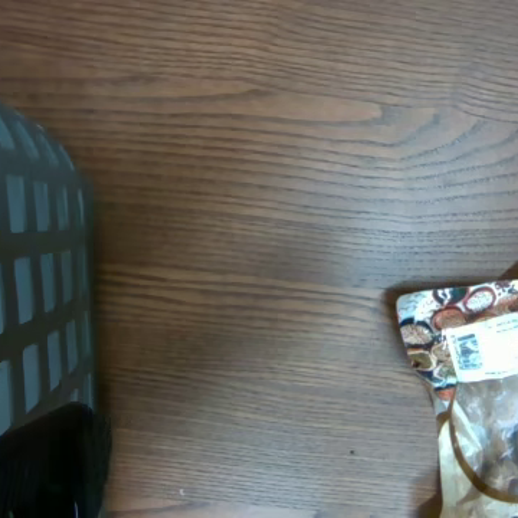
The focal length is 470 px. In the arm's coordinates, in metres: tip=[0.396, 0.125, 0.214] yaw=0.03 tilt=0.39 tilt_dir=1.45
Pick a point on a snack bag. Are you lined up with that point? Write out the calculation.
Snack bag: pixel (511, 340)
Spot straight below the gripper: (303, 288)
Offset right in the image ≈ 0.127 m
Offset up in the image ≈ -0.027 m
Image right, in the arm's axes = (cos(yaw), sin(yaw)) = (cos(0.03), sin(0.03)) = (1.000, 0.030)
Image up, in the arm's axes = (-sin(yaw), cos(yaw)) = (-0.030, 1.000)
Move = offset right × image right + offset up × image up = 0.127 × (1.000, 0.030) + (-0.027) × (-0.030, 1.000) = (0.128, -0.023) m
New position = tip + move = (0.396, 0.125) + (0.128, -0.023) = (0.524, 0.102) m
Length of the move = √(0.128² + (-0.023)²) = 0.130 m
Lined up (within 0.02 m)? 0.130 ≥ 0.02, so no
